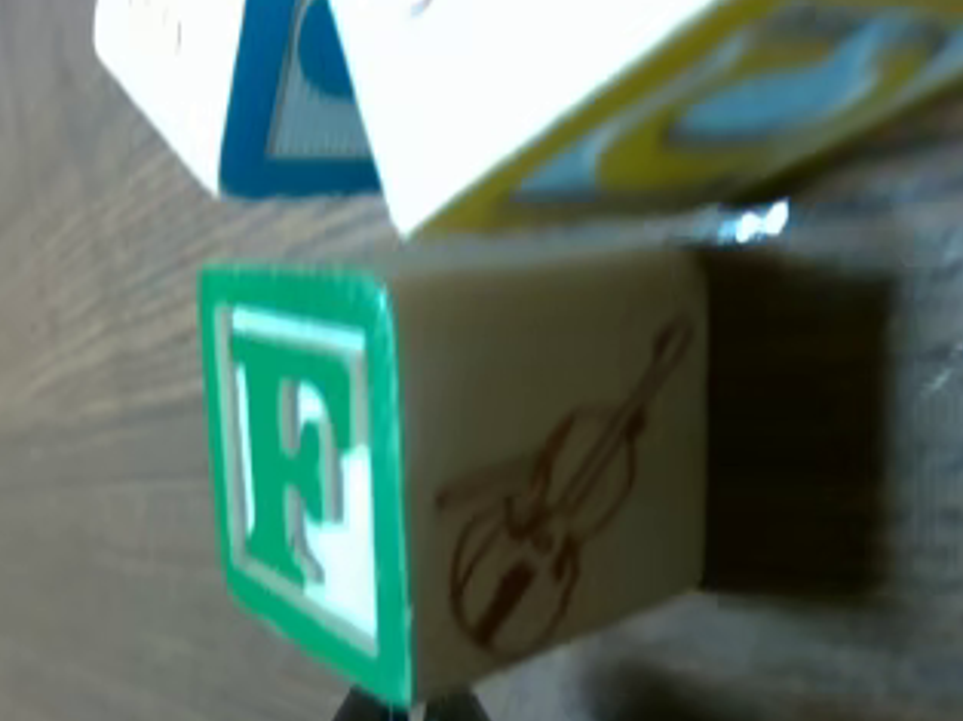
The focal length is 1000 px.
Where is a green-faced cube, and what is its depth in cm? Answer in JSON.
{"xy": [455, 391], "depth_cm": 6.6}
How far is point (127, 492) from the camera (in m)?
0.20
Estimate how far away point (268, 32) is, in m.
0.07
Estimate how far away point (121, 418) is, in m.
0.20
